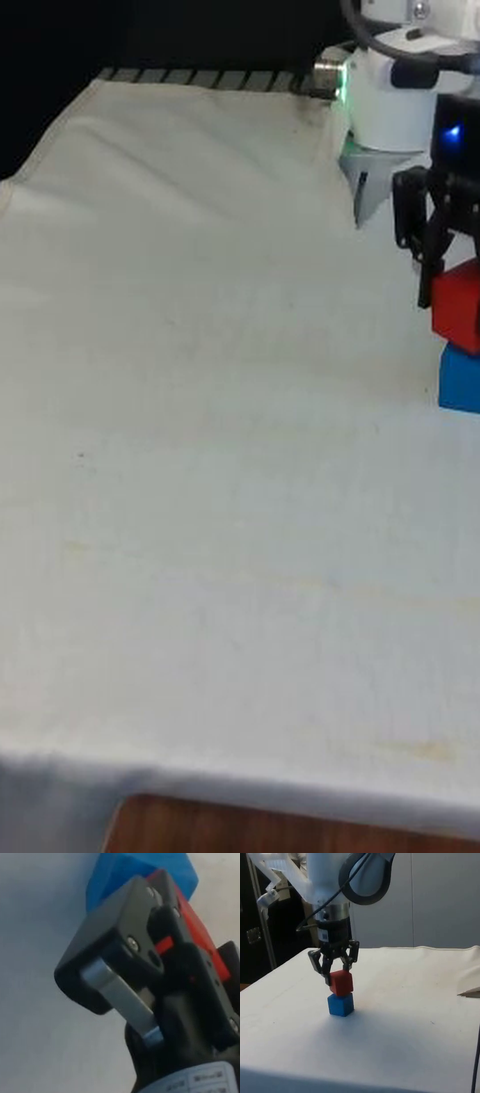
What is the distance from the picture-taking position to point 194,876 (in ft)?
0.918

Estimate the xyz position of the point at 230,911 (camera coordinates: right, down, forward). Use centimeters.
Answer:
(7.8, -4.4, 34.7)

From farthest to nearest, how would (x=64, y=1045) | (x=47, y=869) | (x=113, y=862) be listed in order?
(x=64, y=1045) > (x=47, y=869) > (x=113, y=862)

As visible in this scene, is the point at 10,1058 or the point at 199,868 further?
the point at 10,1058

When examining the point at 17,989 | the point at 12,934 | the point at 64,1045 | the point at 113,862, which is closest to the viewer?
the point at 113,862

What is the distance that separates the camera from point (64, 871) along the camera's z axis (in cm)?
32.2

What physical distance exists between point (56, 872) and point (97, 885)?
0.130ft

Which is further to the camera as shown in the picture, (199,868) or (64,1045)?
(64,1045)

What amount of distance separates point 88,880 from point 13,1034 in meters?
0.149

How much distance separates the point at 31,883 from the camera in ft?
1.068

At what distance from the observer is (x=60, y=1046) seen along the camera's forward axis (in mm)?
412

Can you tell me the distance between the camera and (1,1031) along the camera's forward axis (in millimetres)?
398

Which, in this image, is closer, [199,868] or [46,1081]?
[199,868]

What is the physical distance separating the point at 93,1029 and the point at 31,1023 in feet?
0.165

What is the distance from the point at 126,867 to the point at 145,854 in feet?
0.056

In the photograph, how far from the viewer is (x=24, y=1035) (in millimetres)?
402

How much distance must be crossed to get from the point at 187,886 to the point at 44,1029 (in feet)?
0.604

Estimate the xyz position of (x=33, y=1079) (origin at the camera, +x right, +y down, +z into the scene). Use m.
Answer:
(-0.077, 0.094, 0.433)

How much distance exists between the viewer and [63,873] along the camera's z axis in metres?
0.322

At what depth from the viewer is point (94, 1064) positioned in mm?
428

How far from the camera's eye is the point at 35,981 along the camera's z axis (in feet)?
1.218

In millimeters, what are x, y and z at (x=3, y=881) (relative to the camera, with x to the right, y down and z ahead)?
(-75, -59, 323)

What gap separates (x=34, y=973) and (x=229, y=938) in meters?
0.148
